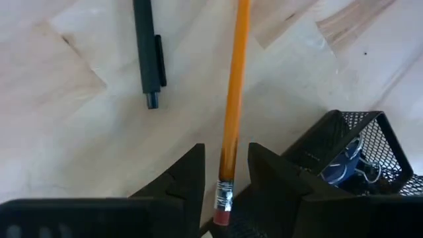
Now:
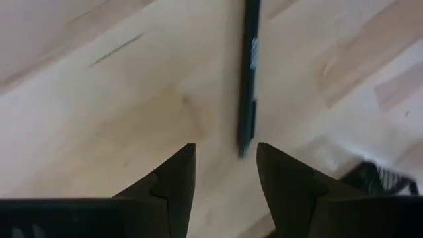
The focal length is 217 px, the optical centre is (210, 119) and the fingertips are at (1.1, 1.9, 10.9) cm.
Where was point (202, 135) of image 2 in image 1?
[96, 84]
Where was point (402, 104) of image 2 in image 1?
[357, 41]
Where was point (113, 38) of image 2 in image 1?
out of view
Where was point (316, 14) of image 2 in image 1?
out of view
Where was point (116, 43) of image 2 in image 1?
out of view
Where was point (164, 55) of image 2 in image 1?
out of view
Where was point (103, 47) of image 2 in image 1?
out of view
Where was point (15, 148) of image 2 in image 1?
out of view
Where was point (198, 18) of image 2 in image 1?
out of view
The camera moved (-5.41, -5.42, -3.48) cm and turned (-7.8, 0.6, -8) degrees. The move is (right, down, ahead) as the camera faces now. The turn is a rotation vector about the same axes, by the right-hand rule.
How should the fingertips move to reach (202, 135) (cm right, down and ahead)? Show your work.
Same point in image 1: (96, 84)
Lens distortion: small
Corrected for the turn = (96, 84) rotated by (7.8, -0.6, 8) degrees = (97, 36)
Parallax in x = 97 - 202 = -105 px
Pixels from centre = 97 - 210 = -113 px
Depth = (focal length * move right - pixels from centre * move ahead) / parallax = (217 * (-5.41) - (-113) * (-3.48)) / (-105) = (-1173.97 - 393.24) / (-105) = -1567.21 / (-105) = 14.9 cm
Right of the camera = (x - centre x) * depth / focal length = (202 - 210) * 14.9 / 217 = -0.5 cm
Down from the camera = (y - centre y) * depth / focal length = (135 - 119) * 14.9 / 217 = 1.1 cm
Offset = (right, down, depth) - fingertips = (-0.5, 1.1, 14.9) - (1.1, 1.9, 10.9) = (-1.6, -0.8, 4.0) cm
Between the fingers? no
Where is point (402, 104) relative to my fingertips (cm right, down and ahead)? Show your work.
Same point in image 1: (357, 41)
Lens distortion: small
Corrected for the turn = (357, 41) rotated by (7.8, -0.6, 8) degrees = (373, 29)
Parallax in y = 29 - 104 = -75 px
Pixels from centre = 29 - 119 = -90 px
Depth = (focal length * move down - pixels from centre * move ahead) / parallax = (217 * (-5.42) - (-90) * (-3.48)) / (-75) = (-1176.14 - 313.2) / (-75) = -1489.34 / (-75) = 19.9 cm
Right of the camera ~ 17.9 cm
Down from the camera ~ -1.4 cm
Offset = (right, down, depth) - fingertips = (17.9, -1.4, 19.9) - (1.1, 1.9, 10.9) = (16.8, -3.3, 9.0) cm
Between the fingers? no
